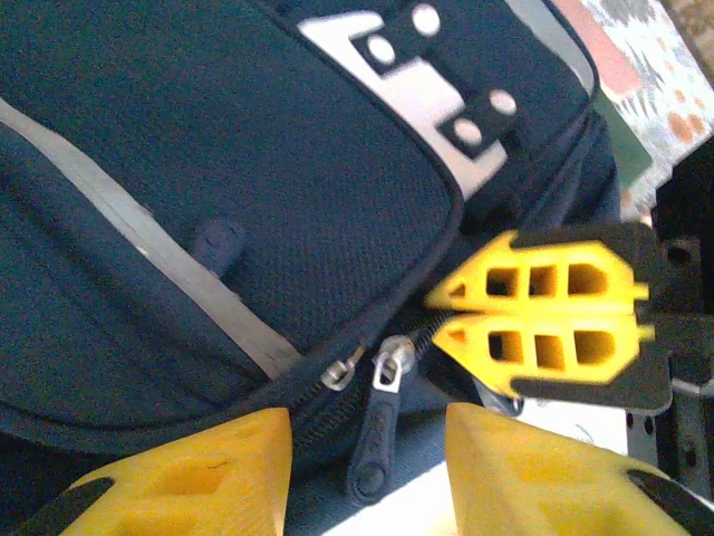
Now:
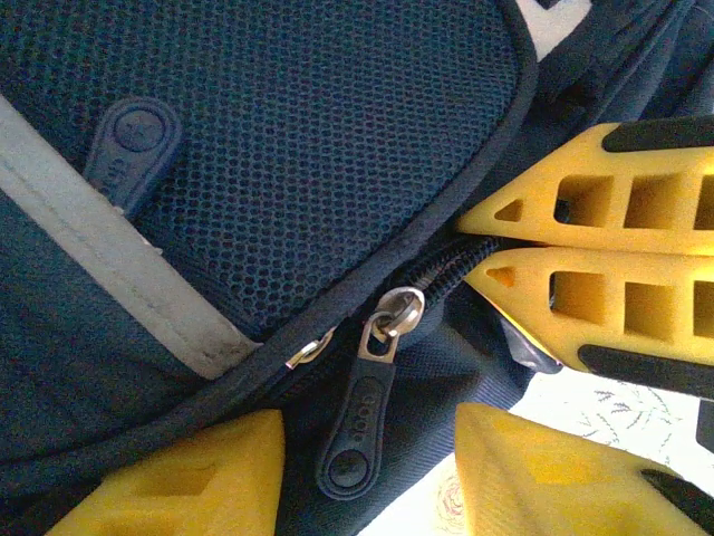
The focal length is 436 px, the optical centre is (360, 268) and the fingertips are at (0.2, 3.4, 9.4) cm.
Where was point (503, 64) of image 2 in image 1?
[441, 197]
